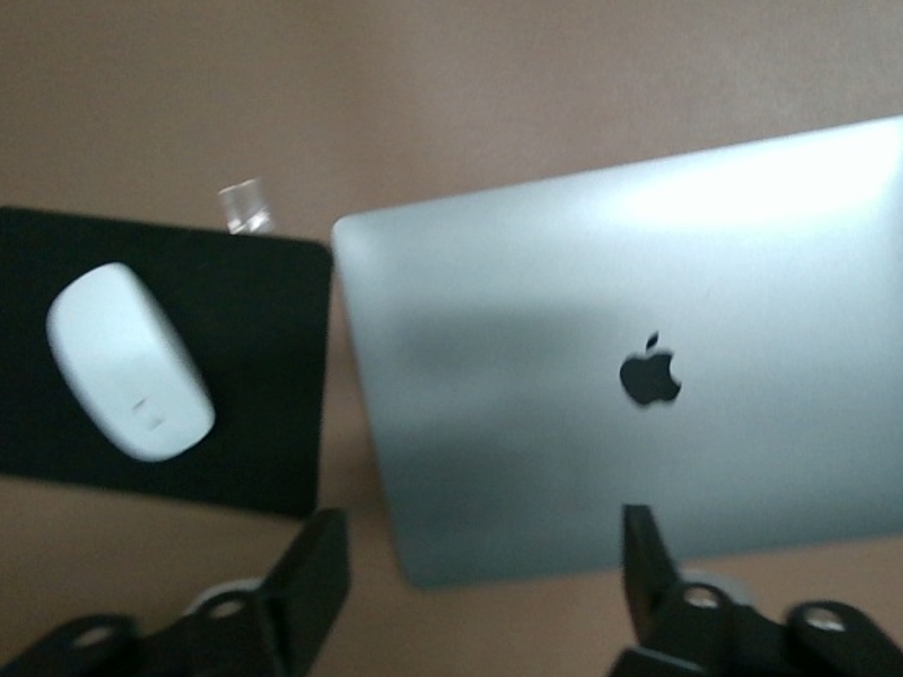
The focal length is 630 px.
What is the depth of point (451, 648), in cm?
36.0
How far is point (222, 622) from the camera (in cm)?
10.6
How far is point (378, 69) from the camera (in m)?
0.332
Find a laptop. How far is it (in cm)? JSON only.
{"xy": [703, 336], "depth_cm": 32.4}
